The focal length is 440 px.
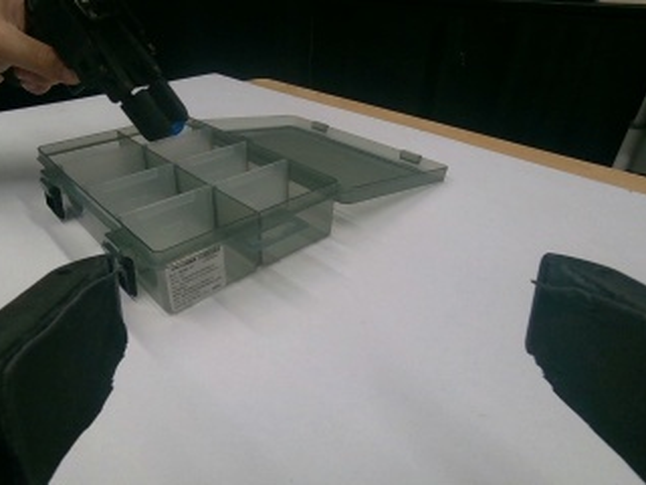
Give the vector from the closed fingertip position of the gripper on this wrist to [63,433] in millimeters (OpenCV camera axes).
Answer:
(-38, 23, -50)

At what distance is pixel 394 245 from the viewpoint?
0.301 metres

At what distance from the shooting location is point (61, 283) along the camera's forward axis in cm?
6.9

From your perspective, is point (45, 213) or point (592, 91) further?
point (592, 91)

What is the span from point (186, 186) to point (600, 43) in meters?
1.522

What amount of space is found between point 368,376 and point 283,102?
45.6cm

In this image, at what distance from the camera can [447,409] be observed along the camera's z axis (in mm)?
194

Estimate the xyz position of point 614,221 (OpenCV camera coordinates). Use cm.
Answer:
(21.6, -1.6, 34.5)

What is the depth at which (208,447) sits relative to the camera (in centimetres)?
16.9

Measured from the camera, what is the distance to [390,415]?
189 mm

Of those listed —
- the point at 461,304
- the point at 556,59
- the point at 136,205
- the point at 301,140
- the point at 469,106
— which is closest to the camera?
the point at 461,304

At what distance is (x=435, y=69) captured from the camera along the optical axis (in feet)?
4.741

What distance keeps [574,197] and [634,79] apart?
134.3 cm

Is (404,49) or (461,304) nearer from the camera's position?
(461,304)

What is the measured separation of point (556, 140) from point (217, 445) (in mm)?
1657

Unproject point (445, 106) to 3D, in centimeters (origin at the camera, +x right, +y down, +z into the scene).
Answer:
(42.2, -47.6, 157.1)

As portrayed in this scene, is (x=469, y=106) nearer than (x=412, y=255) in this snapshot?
No

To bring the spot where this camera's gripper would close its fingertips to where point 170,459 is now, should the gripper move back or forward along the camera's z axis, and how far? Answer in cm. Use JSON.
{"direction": "forward", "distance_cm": 5.1}

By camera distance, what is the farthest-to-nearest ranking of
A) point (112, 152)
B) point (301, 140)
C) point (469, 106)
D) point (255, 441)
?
point (469, 106) → point (301, 140) → point (112, 152) → point (255, 441)

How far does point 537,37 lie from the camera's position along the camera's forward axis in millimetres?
1400

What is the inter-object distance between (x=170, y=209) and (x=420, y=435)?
17.9cm

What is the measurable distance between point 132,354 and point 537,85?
1.589m

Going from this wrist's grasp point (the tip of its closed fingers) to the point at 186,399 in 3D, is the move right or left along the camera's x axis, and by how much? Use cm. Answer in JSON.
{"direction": "left", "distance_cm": 5.8}

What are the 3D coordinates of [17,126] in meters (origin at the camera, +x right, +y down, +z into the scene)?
(-0.342, -0.130, 0.459)

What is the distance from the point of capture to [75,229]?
0.295m

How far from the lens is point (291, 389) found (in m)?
0.197

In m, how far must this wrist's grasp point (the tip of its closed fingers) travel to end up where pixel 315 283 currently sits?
0.149
